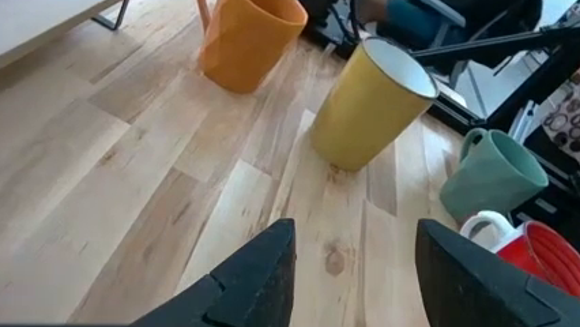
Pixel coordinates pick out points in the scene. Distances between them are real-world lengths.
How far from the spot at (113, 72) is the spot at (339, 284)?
The 3D distance between the spot at (339, 284) and the spot at (113, 72) comes to 10.5 in.
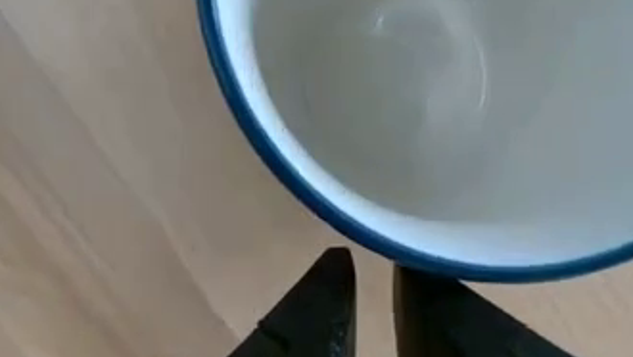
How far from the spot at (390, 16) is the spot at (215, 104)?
The 3D distance between the spot at (215, 104) and the spot at (390, 16) comes to 2.2 in.
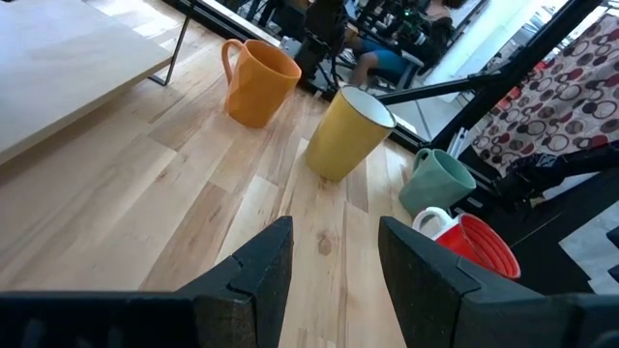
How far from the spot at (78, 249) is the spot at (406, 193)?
The 3D distance between the spot at (406, 193) and the spot at (78, 249) comes to 18.0 in.
